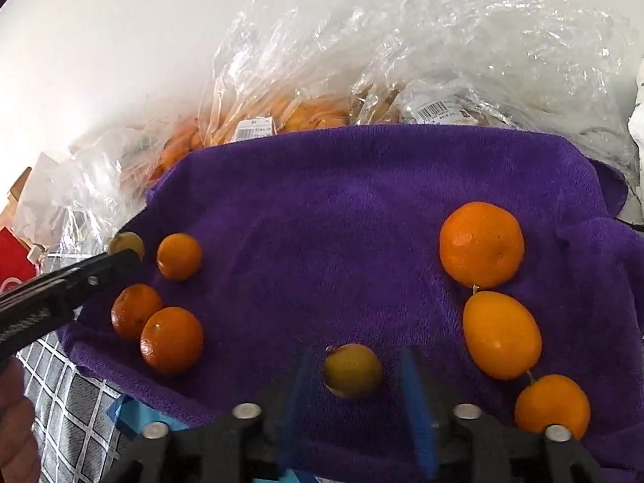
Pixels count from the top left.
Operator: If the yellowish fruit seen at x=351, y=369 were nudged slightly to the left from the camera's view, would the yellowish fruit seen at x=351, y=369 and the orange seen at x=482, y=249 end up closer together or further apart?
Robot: further apart
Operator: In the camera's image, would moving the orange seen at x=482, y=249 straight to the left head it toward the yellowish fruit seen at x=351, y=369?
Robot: yes
